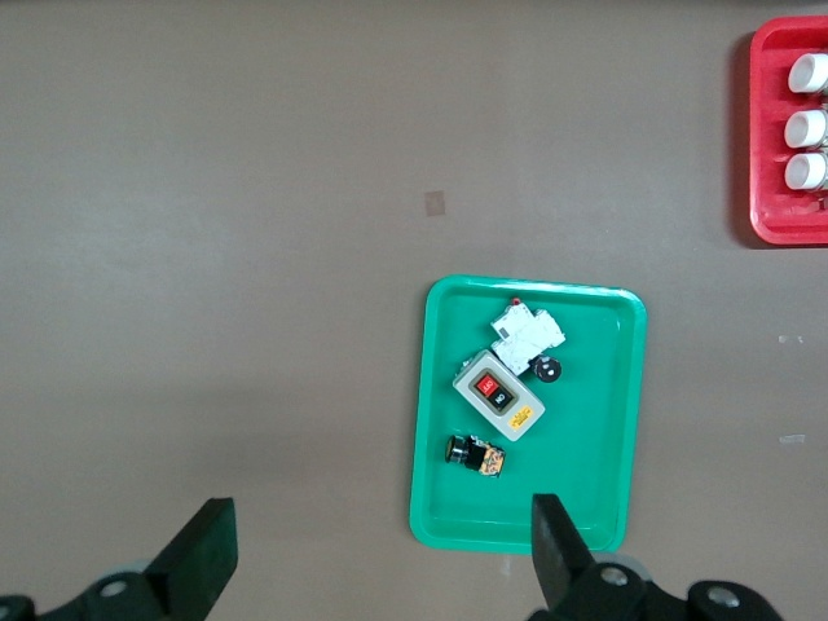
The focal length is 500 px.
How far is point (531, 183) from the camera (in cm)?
61.1
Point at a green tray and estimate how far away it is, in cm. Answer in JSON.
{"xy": [576, 452], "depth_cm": 62.4}
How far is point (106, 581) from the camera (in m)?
0.104
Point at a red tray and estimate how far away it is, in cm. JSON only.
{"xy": [785, 216], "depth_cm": 61.1}
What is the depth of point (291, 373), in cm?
62.2
